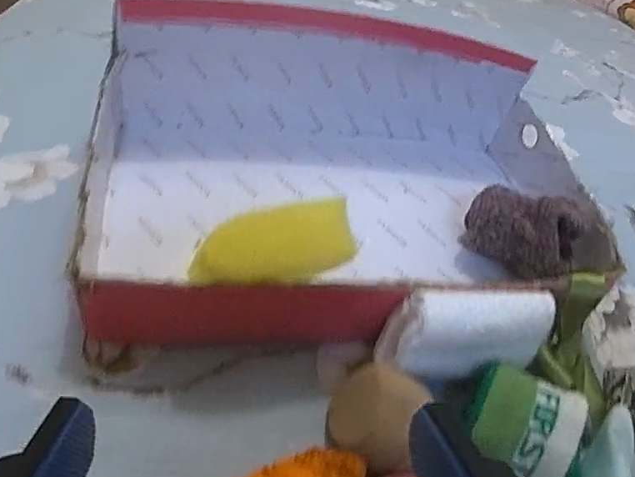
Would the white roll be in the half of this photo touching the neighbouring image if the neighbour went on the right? Yes.
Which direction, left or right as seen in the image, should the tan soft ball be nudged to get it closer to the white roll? Right.
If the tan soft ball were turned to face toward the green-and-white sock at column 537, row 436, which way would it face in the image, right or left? Right.
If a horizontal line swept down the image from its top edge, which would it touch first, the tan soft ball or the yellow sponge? The yellow sponge.
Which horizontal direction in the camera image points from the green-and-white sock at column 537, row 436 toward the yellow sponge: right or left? Left.
